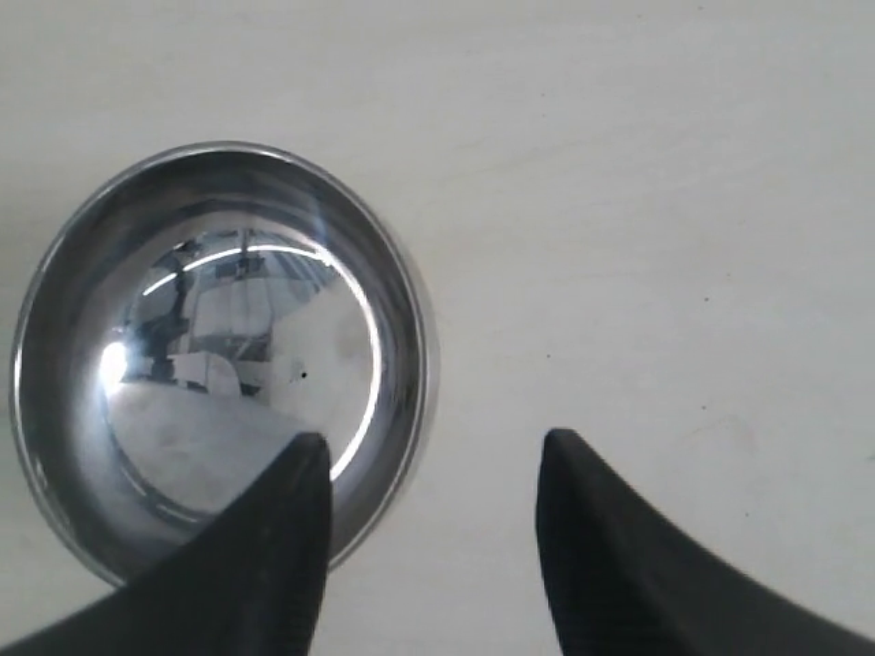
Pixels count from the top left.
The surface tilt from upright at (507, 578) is 90°.
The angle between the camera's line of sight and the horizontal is 76°.
